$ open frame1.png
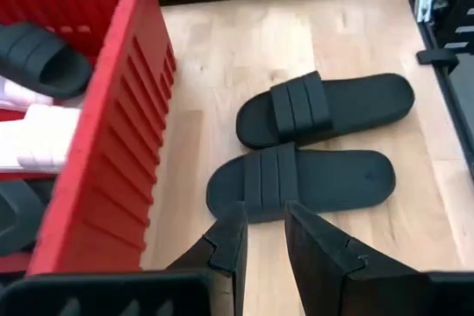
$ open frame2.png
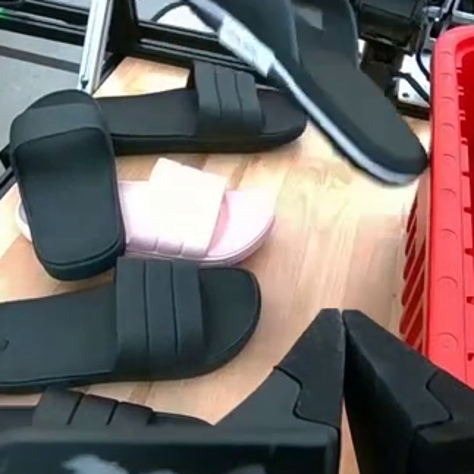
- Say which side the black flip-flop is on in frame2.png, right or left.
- Left.
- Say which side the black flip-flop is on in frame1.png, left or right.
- Right.
